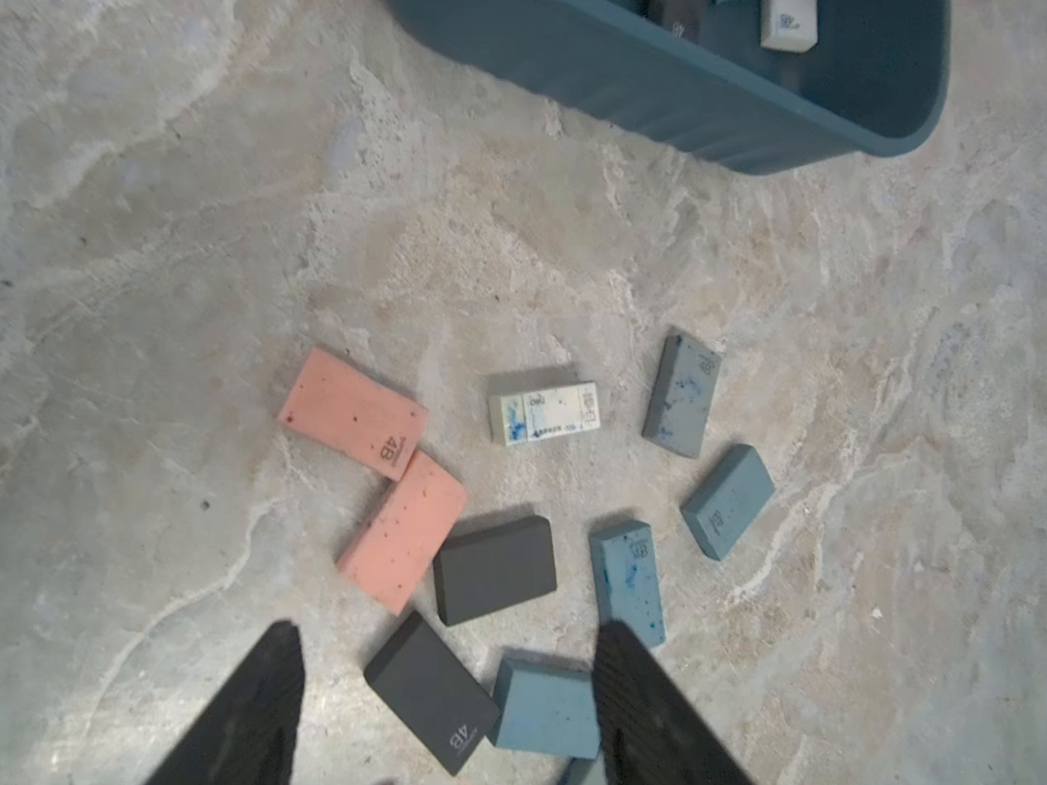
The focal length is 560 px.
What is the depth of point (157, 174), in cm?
16.8
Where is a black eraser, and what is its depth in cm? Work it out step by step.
Position in the image: (431, 689)
Opposite edges: (386, 641), (479, 742)
Apparent span = √((479 − 386)² + (742 − 641)²) = 137 px
True span ≈ 4.7 cm
Distance from the camera = focal length × true span ÷ apparent span = 560 × 4.7 ÷ 137 = 19.2 cm
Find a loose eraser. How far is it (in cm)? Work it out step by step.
Position in the image: (494, 569)
Opposite edges: (433, 585), (553, 549)
Apparent span = √((553 − 433)² + (585 − 549)²) = 125 px
True span ≈ 4.6 cm
Distance from the camera = focal length × true span ÷ apparent span = 560 × 4.6 ÷ 125 = 20.6 cm
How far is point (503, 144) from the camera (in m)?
0.217
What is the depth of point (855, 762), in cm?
27.7
